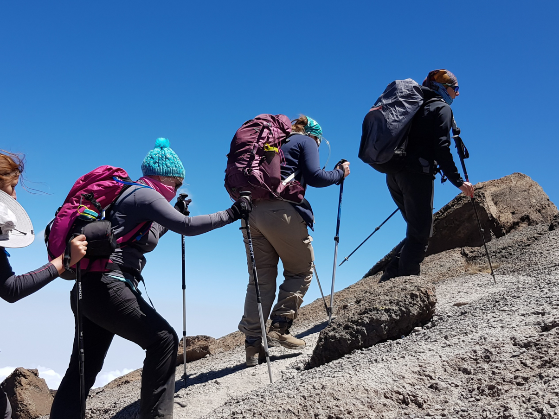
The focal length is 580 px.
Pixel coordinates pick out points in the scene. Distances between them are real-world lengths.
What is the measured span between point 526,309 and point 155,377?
294 cm

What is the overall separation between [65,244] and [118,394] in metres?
3.74

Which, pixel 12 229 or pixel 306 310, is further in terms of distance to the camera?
pixel 306 310

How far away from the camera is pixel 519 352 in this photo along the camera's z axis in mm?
4005

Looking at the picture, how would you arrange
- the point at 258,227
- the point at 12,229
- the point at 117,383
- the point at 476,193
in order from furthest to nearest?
the point at 476,193, the point at 117,383, the point at 258,227, the point at 12,229

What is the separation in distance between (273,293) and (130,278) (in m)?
1.95

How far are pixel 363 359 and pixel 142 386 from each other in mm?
1759

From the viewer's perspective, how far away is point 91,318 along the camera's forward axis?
4.14 metres

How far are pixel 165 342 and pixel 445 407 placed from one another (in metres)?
1.95

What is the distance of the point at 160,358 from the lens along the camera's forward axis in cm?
420

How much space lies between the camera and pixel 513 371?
3826 millimetres

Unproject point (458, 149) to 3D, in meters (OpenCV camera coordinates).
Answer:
(2.25, -0.77, 7.46)

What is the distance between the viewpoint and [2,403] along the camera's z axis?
3.29 m

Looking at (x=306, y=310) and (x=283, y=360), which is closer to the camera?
(x=283, y=360)

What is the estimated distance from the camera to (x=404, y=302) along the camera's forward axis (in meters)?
5.48

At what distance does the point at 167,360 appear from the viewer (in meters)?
4.24

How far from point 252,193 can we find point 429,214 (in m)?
2.42

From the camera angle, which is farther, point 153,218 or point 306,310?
point 306,310

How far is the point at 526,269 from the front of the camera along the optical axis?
25.8 feet

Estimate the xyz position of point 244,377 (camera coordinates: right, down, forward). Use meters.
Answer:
(-0.34, 1.62, 5.59)

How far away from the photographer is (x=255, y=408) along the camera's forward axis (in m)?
4.04

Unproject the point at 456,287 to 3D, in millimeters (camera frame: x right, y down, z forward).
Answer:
(2307, 1022, 7720)

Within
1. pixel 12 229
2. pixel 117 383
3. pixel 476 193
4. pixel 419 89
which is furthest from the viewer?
pixel 476 193
